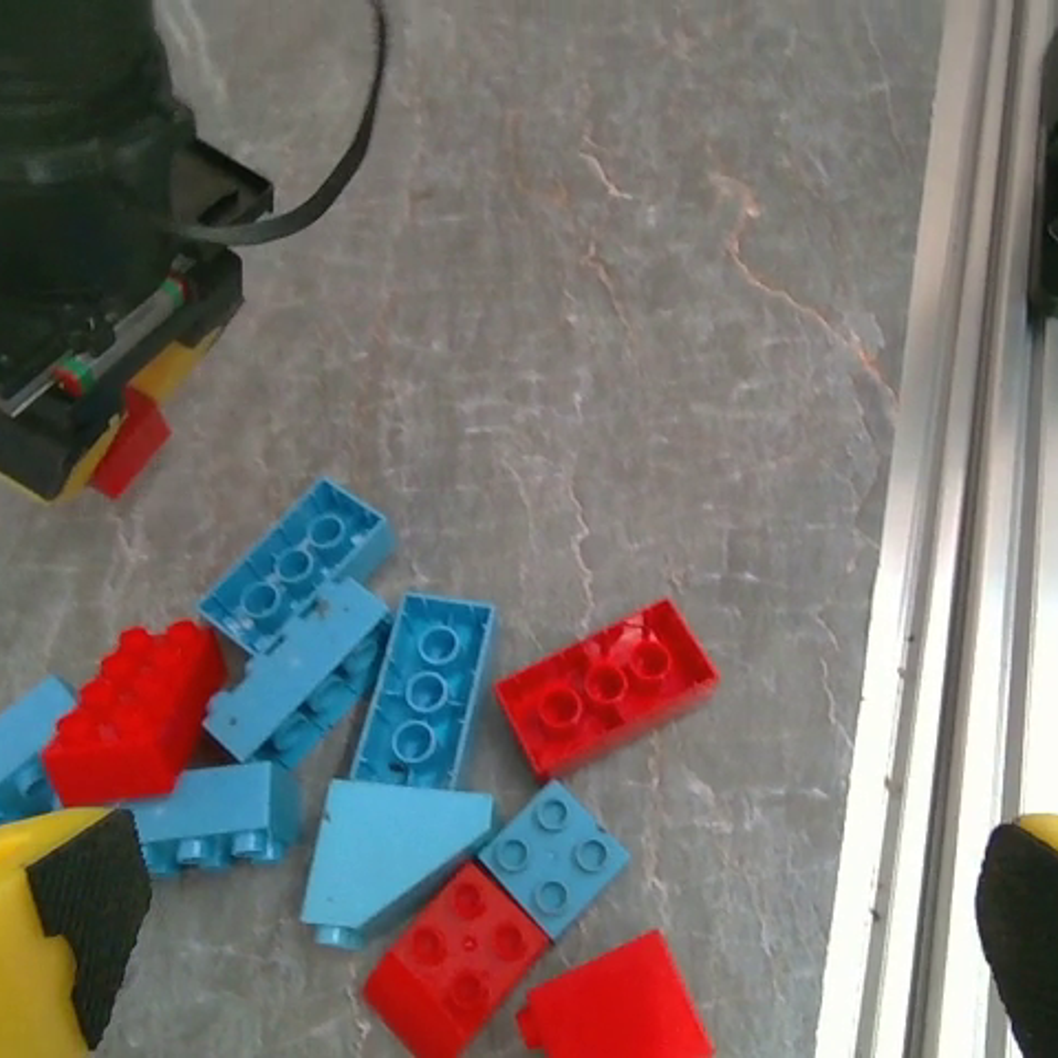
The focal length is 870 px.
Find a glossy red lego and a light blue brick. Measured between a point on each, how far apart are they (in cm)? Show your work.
Glossy red lego: at (622, 682), depth ≈ 27.1 cm
Light blue brick: at (554, 858), depth ≈ 24.8 cm
Gap in the image plane ≈ 5.1 cm
Depth gap = 27.1 - 24.8 = 2.3 cm
Total distance = √(gap in the image plane² + depth gap²) = √(5.1² + 2.3²) = 5.6 cm
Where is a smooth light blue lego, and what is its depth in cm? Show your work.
Position in the image: (417, 732)
Opposite edges: (380, 681), (476, 705)
Apparent size = √((476 - 380)² + (705 - 681)²) = 99 px
Physical size ≈ 3.1 cm
Depth = focal length × physical size / apparent size = 870 × 3.1 / 99 = 27.2 cm
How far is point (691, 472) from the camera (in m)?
0.333
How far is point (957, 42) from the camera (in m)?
0.461
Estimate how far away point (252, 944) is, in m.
0.257
